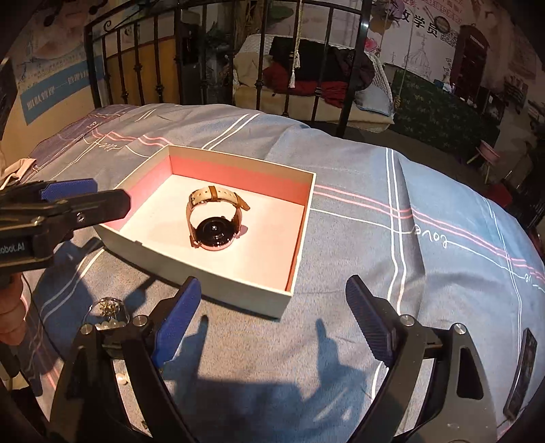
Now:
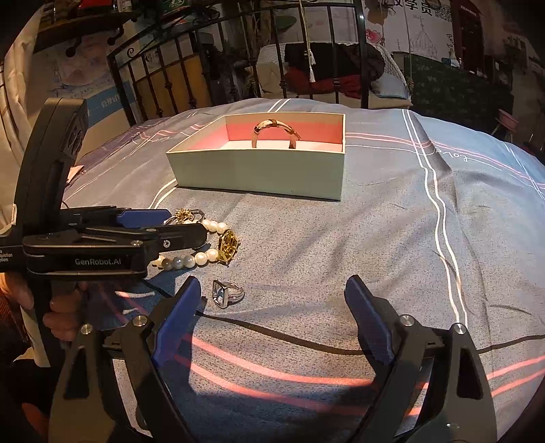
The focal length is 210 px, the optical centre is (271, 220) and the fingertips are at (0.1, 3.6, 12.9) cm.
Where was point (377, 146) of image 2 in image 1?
[347, 215]
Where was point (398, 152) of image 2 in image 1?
[369, 229]
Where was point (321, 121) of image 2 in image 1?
[282, 175]
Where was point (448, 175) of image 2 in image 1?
[419, 280]
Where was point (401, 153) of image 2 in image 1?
[373, 231]
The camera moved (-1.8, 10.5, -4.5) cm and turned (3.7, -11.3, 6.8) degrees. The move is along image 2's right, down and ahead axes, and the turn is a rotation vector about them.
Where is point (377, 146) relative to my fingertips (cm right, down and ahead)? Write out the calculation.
In image 1: (347, 215)
Lens distortion: too large to triangulate
Depth ≈ 26.8 cm
Right of the camera ≈ 15.6 cm
Down from the camera ≈ -10.9 cm
Offset = (right, down, depth) − fingertips = (15.6, -10.9, 26.8) − (0.1, 3.6, 12.9) = (15.5, -14.5, 13.9) cm
Would closing now pinch that exact spot? no
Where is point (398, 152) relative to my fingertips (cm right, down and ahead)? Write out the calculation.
In image 1: (369, 229)
Lens distortion: too large to triangulate
Depth ≈ 24.9 cm
Right of the camera ≈ 18.1 cm
Down from the camera ≈ -9.7 cm
Offset = (right, down, depth) − fingertips = (18.1, -9.7, 24.9) − (0.1, 3.6, 12.9) = (18.0, -13.3, 12.0) cm
Would closing now pinch that exact spot? no
